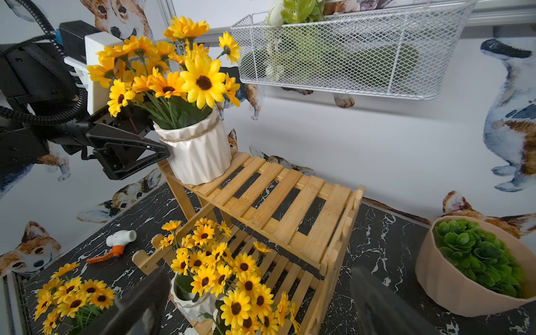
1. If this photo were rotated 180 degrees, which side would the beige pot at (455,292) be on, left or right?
left
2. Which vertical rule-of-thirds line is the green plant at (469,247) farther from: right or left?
left
